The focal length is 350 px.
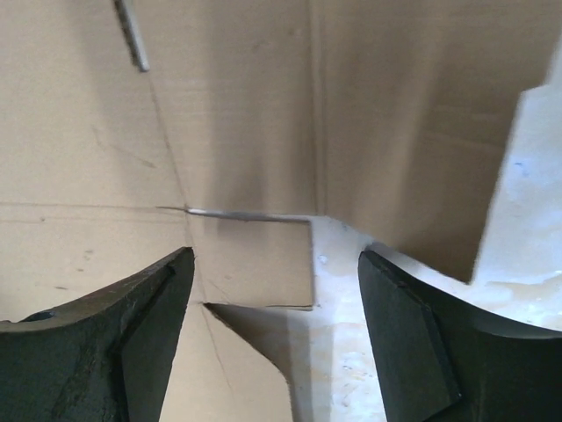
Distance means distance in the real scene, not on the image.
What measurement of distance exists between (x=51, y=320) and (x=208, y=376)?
191 mm

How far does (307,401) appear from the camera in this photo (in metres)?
0.23

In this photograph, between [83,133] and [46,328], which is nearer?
[46,328]

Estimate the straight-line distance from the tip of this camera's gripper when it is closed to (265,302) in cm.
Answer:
4.2

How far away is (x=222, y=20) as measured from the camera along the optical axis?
0.11 metres

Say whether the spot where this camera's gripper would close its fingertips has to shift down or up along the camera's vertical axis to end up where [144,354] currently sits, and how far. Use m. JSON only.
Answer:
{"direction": "down", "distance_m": 0.020}

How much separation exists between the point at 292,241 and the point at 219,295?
58mm

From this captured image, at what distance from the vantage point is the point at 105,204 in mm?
170

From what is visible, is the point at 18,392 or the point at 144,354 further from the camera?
the point at 144,354

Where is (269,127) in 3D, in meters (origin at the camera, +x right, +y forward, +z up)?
(-0.004, 0.129, 0.032)

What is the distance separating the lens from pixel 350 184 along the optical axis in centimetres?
13.2

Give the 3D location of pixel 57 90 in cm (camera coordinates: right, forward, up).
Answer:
(-9.3, 14.1, 5.1)

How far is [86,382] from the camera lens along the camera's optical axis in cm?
6.8

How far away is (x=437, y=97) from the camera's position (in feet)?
0.34

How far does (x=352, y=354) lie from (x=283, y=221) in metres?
0.09

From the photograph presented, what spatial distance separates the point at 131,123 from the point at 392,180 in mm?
107

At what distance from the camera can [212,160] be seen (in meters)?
0.14

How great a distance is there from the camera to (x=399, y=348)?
0.327ft

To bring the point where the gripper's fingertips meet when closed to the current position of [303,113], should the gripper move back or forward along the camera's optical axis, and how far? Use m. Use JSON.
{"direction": "back", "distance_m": 0.027}

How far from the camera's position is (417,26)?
9.6 centimetres

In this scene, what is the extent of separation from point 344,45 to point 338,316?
12.6 centimetres

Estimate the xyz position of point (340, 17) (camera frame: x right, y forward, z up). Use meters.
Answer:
(0.018, 0.103, 0.059)

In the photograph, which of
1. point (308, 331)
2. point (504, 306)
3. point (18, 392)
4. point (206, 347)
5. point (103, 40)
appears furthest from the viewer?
point (206, 347)

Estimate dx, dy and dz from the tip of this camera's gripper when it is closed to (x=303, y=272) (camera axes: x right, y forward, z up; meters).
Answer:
(0.014, 0.015, -0.008)

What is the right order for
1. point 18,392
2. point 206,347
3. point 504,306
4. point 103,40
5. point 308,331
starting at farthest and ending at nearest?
point 206,347 → point 308,331 → point 504,306 → point 103,40 → point 18,392

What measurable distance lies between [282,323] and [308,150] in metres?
0.10
